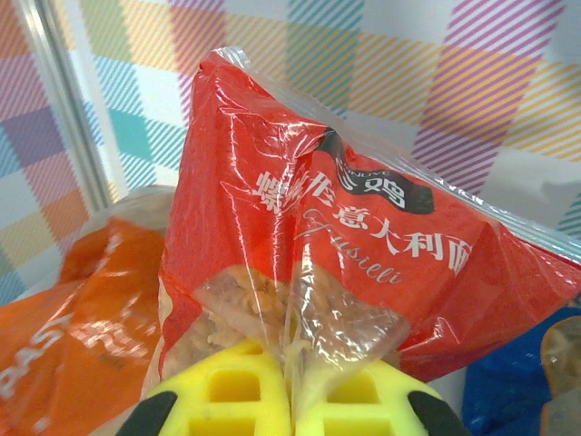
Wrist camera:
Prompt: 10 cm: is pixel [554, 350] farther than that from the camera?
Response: Yes

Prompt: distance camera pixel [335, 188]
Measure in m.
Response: 0.093 m.

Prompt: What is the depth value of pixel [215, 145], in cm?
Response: It's roughly 9.8 cm from the lens.

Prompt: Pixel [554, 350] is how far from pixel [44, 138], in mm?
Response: They're about 775 mm apart.

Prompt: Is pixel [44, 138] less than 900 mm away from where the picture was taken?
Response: Yes

